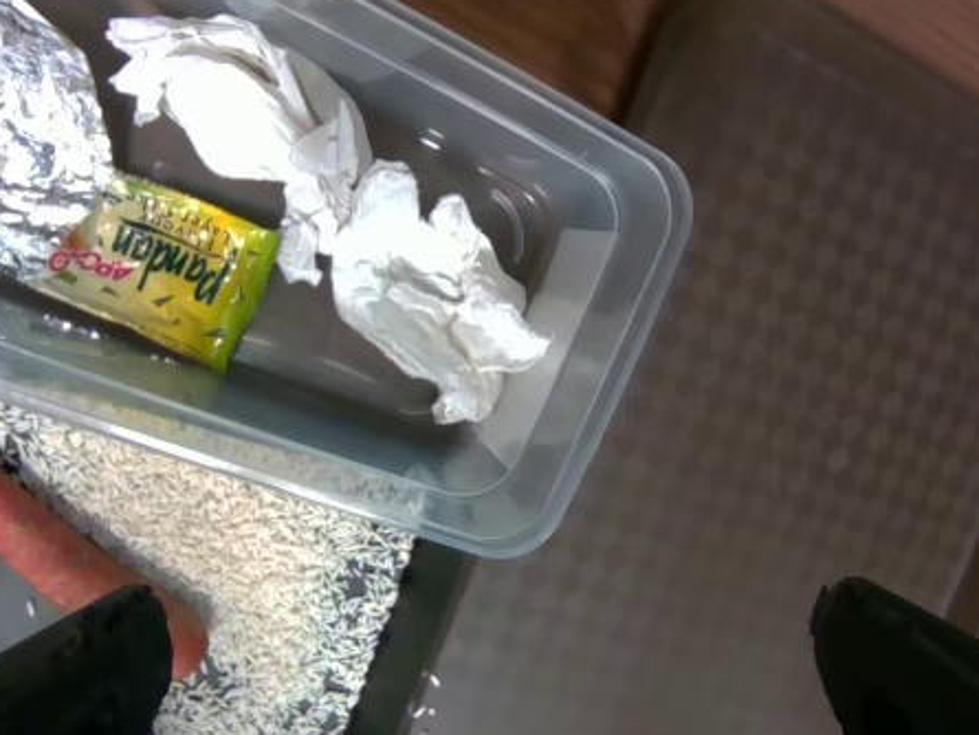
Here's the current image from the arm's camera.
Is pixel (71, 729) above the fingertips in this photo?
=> no
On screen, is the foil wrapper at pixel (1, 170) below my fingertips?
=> no
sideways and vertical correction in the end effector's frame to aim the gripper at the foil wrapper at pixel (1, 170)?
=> 16.4 centimeters to the left / 2.6 centimeters up
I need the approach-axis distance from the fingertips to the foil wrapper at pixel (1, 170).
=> 17.3 centimeters
